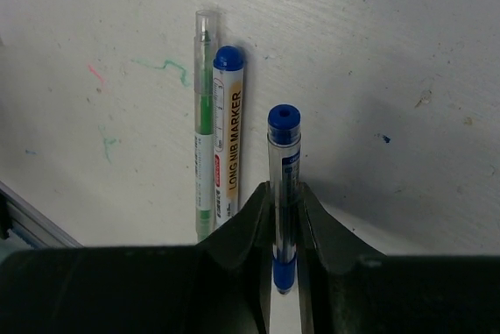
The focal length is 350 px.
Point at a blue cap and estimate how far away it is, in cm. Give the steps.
Pixel: (228, 60)
Endpoints: (214, 58), (242, 58)
Apparent size = 242 - 214 = 28 px
Real size: about 1.1 cm
Distance = focal length * real size / apparent size = 350 * 1.1 / 28 = 13.8 cm
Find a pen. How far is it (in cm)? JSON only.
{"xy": [205, 18], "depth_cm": 12.9}
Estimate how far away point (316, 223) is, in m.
0.096
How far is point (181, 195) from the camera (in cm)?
19.9
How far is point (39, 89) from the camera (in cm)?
22.1
